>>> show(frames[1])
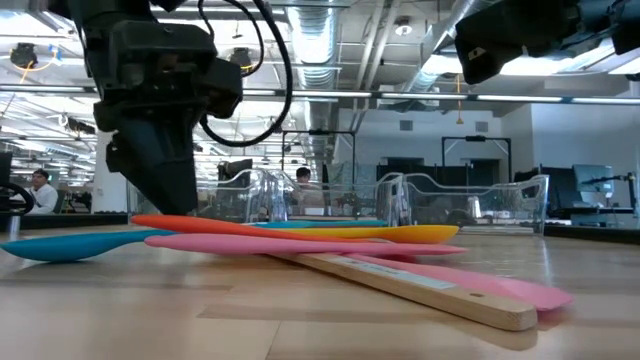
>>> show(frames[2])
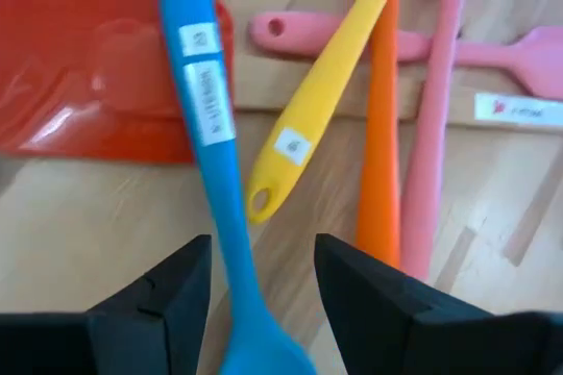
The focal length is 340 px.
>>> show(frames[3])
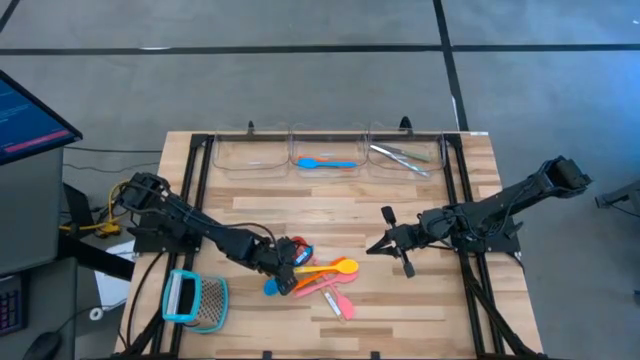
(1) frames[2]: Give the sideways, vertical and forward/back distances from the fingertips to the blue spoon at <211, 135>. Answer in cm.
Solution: 1.8 left, 3.4 up and 1.4 forward
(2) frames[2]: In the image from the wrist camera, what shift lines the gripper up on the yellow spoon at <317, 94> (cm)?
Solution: 2.0 right and 4.6 up
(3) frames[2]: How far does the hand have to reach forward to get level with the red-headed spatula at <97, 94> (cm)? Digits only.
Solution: 2.2
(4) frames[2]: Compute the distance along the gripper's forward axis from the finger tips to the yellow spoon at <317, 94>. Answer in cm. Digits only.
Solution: 3.1
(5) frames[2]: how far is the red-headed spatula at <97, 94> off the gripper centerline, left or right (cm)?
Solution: 5.7 left
